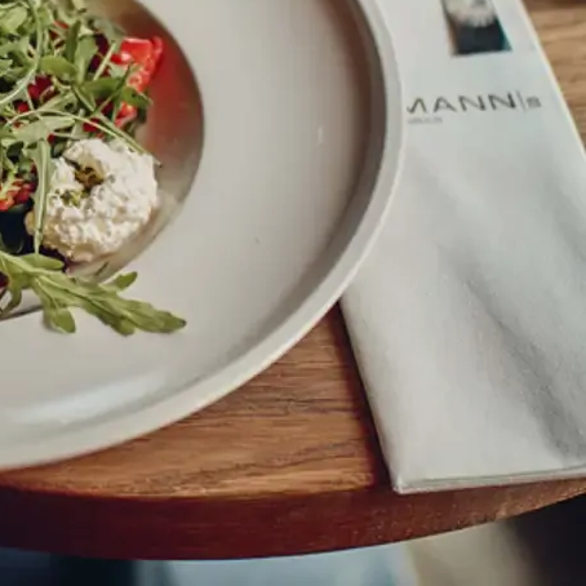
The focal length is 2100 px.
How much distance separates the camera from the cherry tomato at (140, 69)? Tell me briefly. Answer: Depth: 73.4 cm.
